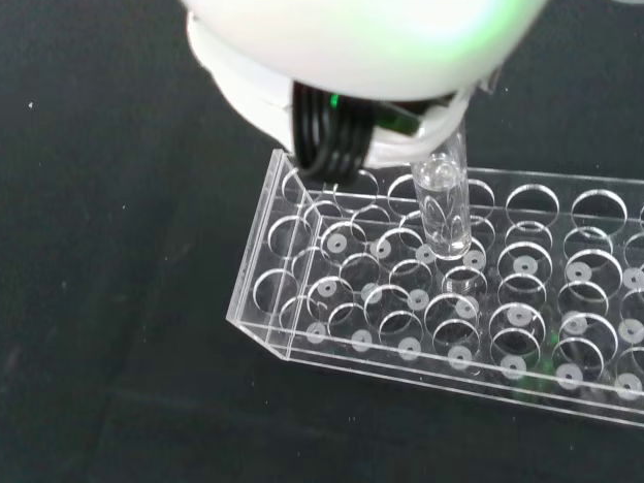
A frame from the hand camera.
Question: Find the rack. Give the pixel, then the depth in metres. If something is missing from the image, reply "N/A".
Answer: <444, 295>, 0.31 m

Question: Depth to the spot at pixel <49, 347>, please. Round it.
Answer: Approx. 0.36 m

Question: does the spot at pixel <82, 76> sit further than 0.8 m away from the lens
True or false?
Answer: False

